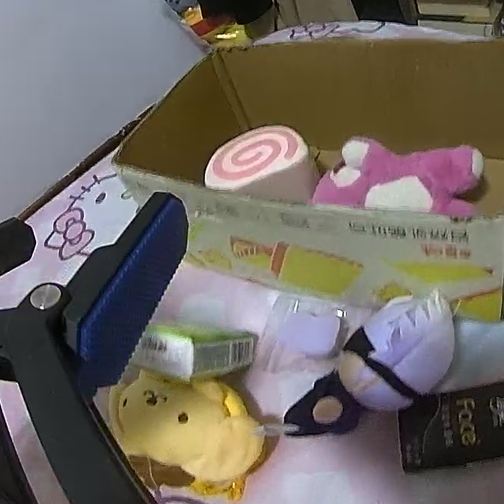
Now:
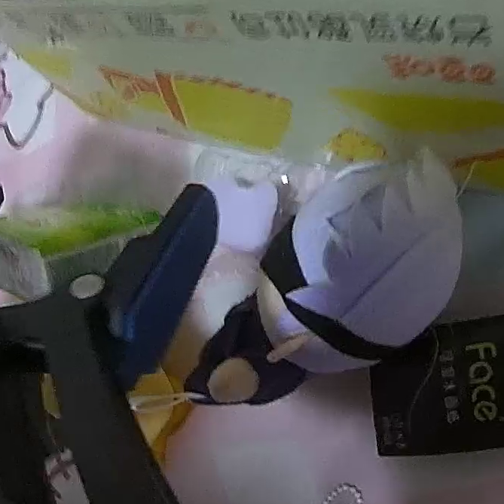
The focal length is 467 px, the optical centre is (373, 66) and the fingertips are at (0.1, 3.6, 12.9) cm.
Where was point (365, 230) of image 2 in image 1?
[407, 326]
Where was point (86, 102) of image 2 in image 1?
[192, 254]
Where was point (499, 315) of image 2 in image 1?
[475, 385]
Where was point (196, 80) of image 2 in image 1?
[307, 250]
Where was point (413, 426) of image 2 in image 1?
[425, 448]
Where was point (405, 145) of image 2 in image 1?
[424, 289]
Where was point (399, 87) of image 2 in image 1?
[424, 259]
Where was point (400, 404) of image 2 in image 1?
[417, 435]
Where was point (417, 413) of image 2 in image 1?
[428, 440]
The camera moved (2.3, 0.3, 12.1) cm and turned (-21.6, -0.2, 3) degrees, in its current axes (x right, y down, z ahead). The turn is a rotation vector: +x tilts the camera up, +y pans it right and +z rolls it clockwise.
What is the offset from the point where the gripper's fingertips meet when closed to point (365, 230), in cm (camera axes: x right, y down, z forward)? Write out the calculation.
Same point in image 1: (407, 326)
Lens distortion: too large to triangulate
Estimated depth ~ 10.2 cm
Right of the camera = (x - centre x) * depth / focal length = (365 - 373) * 10.2 / 467 = -0.2 cm
Down from the camera = (y - centre y) * depth / focal length = (230 - 66) * 10.2 / 467 = 3.6 cm
Offset = (right, down, depth) - fingertips = (-0.2, 3.6, 10.2) - (0.1, 3.6, 12.9) = (-0.3, 0.0, -2.7) cm
If I closed now, would that point be between the fingertips? maybe
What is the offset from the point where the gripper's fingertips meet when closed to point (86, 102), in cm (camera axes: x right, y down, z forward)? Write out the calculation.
Same point in image 1: (192, 254)
Lens distortion: too large to triangulate
Estimated depth ~ 20.6 cm
Right of the camera ~ -14.7 cm
Down from the camera ~ 1.8 cm
Offset = (right, down, depth) - fingertips = (-14.7, 1.8, 20.6) - (0.1, 3.6, 12.9) = (-14.8, -1.8, 7.7) cm
If I closed now, would that point be between the fingertips? no
